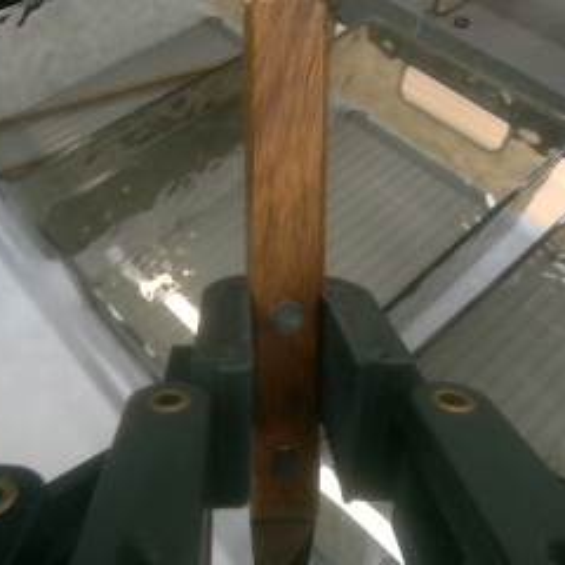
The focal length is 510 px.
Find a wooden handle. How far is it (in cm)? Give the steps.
Location: (288, 502)
Endpoints: (250, 282), (323, 282)
Size in the image = 323 - 250 = 73 px
Actual size: about 1.2 cm
Distance = focal length * actual size / size in the image = 510 * 1.2 / 73 = 8.4 cm
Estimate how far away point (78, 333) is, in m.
0.305
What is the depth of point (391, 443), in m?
0.068
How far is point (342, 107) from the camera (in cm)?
40.1
